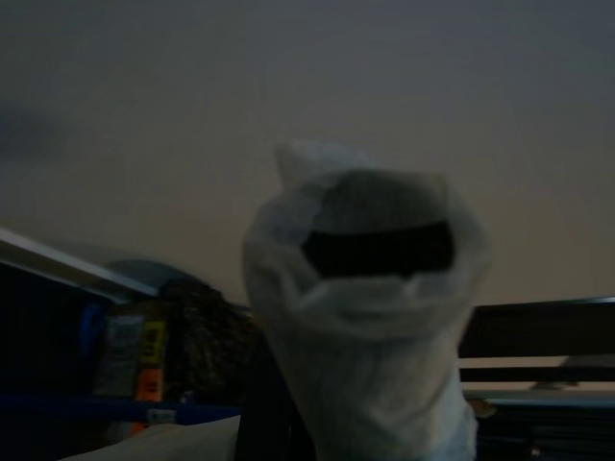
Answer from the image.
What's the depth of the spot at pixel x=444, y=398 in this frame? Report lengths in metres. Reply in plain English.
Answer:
The distance from the camera to the spot at pixel x=444, y=398 is 0.087 metres.
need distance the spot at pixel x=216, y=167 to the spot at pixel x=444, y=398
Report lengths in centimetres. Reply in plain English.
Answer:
The distance separating the spot at pixel x=216, y=167 and the spot at pixel x=444, y=398 is roughly 41.4 centimetres.
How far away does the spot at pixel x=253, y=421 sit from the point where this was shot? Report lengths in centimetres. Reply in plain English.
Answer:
From the viewpoint of this photo, the spot at pixel x=253, y=421 is 10.4 centimetres away.
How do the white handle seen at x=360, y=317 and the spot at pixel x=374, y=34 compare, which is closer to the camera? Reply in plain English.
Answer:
Of the white handle seen at x=360, y=317 and the spot at pixel x=374, y=34, nearest the camera position is the white handle seen at x=360, y=317.
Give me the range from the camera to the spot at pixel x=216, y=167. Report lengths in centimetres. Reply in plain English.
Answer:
The camera is separated from the spot at pixel x=216, y=167 by 46.1 centimetres.
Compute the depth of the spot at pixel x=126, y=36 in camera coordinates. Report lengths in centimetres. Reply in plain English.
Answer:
The distance between the lens and the spot at pixel x=126, y=36 is 31.0 centimetres.
